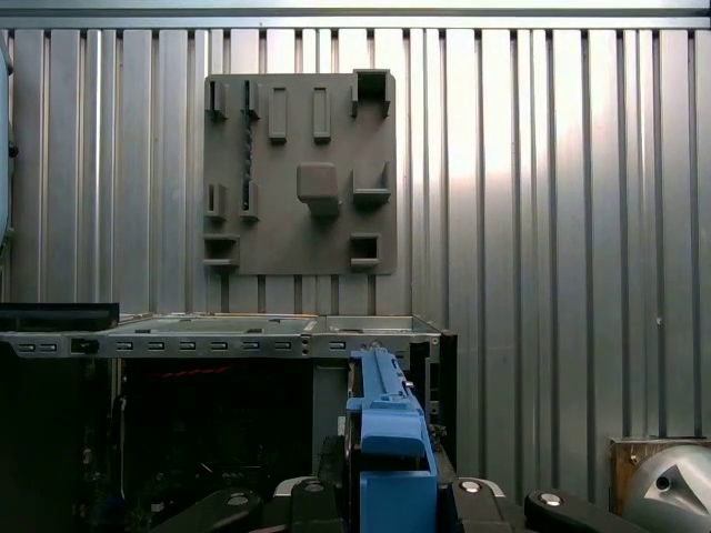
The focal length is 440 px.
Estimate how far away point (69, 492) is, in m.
0.43
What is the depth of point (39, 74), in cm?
47.6
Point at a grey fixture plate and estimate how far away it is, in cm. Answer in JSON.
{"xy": [302, 180], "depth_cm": 33.3}
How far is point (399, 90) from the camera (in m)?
0.48
